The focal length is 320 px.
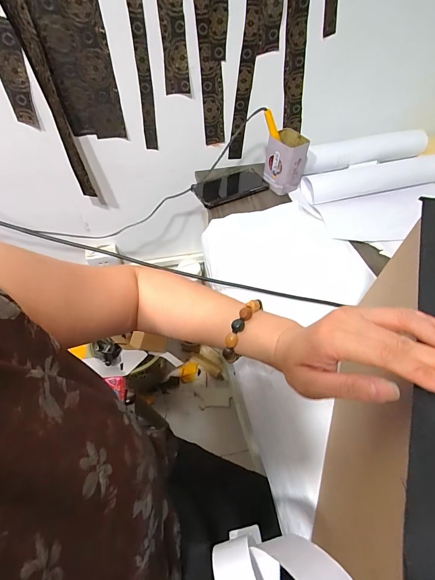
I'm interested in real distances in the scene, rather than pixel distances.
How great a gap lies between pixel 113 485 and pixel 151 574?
0.300 ft

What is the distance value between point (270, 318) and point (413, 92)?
2.369 ft

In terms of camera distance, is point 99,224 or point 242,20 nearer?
point 242,20

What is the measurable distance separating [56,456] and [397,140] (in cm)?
89.4

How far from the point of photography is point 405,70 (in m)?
0.683

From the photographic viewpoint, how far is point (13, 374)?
0.648 ft

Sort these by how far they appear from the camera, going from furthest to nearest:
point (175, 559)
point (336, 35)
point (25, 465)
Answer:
1. point (336, 35)
2. point (175, 559)
3. point (25, 465)

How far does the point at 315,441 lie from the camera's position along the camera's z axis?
1.334 feet

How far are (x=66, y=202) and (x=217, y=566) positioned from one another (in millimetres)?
789

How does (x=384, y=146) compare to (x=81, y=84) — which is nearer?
(x=81, y=84)

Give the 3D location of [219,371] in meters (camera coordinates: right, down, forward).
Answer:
(0.009, 0.315, 1.227)

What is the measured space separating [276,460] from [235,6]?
2.364 ft

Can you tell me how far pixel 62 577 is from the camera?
0.185 meters

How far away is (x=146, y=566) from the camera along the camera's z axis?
251 mm

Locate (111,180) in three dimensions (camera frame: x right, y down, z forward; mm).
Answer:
(-267, -275, 793)

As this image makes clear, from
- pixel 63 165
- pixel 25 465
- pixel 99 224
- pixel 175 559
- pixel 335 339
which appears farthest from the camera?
pixel 99 224

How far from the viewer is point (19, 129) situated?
65.5cm

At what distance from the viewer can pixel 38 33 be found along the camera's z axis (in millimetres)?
540

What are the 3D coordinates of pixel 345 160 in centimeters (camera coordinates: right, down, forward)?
(31.4, -31.8, 77.9)

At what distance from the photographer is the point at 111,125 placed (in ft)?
2.237

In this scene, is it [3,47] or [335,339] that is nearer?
[335,339]

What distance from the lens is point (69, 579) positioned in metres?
0.188

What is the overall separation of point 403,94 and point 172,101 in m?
0.523
